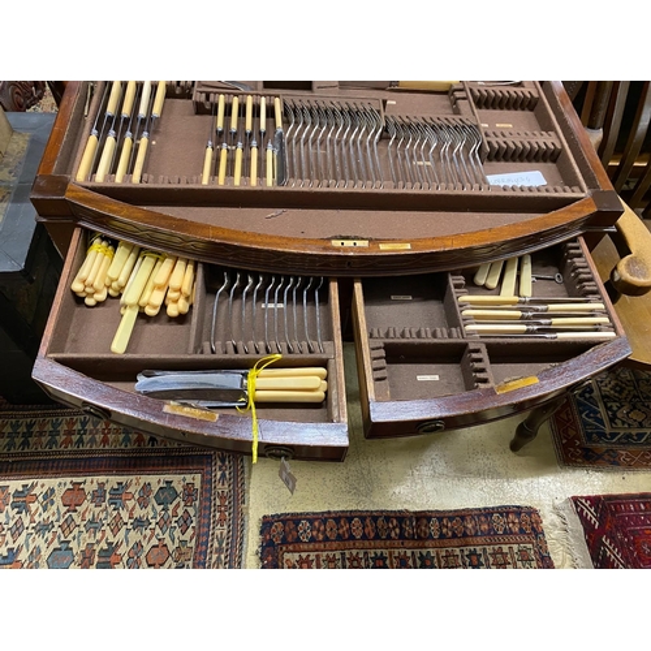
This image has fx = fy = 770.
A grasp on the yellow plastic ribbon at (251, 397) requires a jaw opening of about 11mm.
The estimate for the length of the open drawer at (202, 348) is 396mm.
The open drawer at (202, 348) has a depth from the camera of 1007mm.
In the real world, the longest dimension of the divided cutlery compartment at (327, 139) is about 761mm.
